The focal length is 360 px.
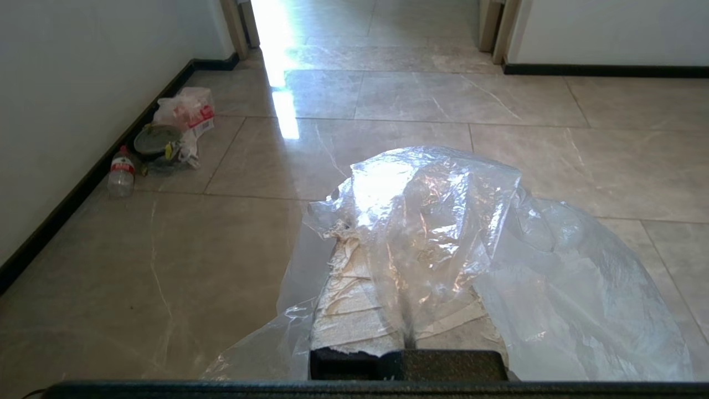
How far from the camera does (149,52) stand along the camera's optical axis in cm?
133.1

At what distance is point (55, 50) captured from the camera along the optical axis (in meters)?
0.97

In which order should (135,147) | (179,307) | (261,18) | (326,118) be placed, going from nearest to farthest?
(179,307)
(135,147)
(326,118)
(261,18)

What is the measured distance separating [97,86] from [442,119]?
1136 millimetres

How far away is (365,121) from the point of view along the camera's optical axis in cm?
129.2

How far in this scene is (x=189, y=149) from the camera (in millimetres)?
1151

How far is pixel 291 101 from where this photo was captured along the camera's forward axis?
4.621ft

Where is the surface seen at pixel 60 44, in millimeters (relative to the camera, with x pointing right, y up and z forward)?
(-817, 435, 980)

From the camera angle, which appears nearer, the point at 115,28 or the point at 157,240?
the point at 157,240

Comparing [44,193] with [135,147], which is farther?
[135,147]

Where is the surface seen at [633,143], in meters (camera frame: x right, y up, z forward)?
(0.911, 0.190, 1.153)

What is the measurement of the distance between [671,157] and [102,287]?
1.66 meters

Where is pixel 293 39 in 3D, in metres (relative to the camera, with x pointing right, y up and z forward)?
(-0.319, 0.832, 1.827)

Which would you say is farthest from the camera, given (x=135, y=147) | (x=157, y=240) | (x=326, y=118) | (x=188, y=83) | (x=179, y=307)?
(x=188, y=83)

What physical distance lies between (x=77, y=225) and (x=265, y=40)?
1259mm

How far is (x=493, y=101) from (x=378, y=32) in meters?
0.80

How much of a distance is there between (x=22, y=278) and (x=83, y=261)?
0.14 meters

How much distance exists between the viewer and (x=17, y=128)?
34.88 inches

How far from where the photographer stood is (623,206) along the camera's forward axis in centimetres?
97.0

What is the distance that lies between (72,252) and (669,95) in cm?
205.7

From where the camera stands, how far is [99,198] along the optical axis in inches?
42.59

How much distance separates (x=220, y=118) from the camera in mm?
1349
